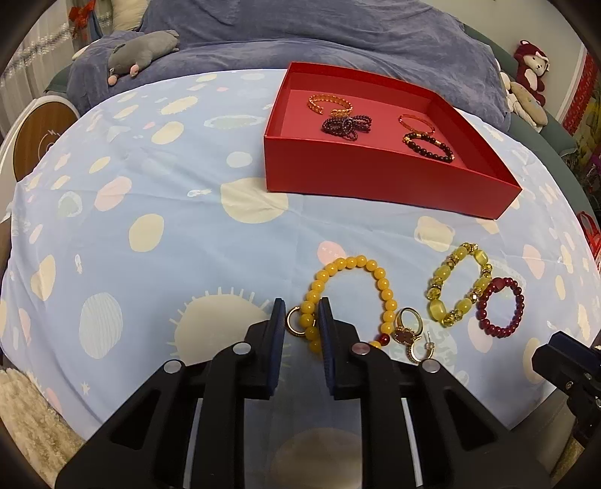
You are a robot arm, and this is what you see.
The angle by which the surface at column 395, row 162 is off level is 89 degrees.
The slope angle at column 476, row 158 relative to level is 90 degrees.
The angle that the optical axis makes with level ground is 57 degrees.
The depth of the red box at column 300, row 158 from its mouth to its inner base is 4.8 centimetres.
